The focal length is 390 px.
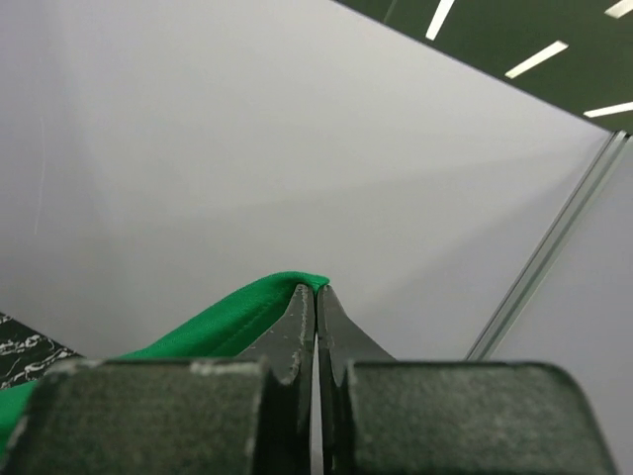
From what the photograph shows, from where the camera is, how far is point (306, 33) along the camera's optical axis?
699 mm

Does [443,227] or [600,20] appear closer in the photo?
[443,227]

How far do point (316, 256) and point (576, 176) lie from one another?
496 mm

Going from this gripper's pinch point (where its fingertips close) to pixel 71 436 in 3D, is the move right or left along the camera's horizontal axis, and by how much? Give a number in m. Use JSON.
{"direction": "left", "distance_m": 0.018}

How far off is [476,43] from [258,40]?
1.707ft

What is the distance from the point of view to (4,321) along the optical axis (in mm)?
905

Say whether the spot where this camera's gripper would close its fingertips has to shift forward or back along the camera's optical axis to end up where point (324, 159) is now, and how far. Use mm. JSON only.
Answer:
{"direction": "forward", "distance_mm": 593}

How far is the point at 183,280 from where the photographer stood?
84.1cm

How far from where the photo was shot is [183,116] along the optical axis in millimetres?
762

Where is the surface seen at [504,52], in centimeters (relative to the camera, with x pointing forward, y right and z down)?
(89.5, 43.0, -44.0)

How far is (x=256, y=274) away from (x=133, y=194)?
0.31m

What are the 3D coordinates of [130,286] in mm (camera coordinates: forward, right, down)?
(862, -426, 100)

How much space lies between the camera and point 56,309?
2.965ft

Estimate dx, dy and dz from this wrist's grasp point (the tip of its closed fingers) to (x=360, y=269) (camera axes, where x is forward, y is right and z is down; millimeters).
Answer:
(631, 82, 37)

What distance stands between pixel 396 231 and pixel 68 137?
0.70 m

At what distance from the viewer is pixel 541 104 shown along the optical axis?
669 mm

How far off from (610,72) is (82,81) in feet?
3.78

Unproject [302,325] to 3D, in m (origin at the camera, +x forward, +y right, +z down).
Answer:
(0.102, -0.005, 0.022)

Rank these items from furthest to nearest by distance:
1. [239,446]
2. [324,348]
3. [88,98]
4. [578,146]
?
[88,98] > [578,146] > [324,348] > [239,446]

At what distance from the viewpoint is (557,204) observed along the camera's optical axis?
0.70m

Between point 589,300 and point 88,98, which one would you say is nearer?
point 589,300

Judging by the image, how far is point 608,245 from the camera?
2.256 ft

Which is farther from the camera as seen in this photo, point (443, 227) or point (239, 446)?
point (443, 227)

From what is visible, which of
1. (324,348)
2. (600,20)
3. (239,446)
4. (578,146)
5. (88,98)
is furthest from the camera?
(600,20)

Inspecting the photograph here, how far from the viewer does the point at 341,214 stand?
76.1 cm

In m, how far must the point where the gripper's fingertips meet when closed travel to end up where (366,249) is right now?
0.63

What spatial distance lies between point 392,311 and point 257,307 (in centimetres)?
68.2
